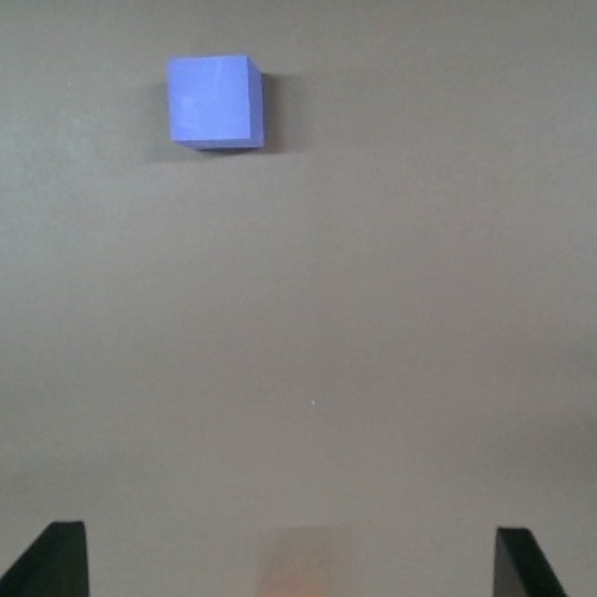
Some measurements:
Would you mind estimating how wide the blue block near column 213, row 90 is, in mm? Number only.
67

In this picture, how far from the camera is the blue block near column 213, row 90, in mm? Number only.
502

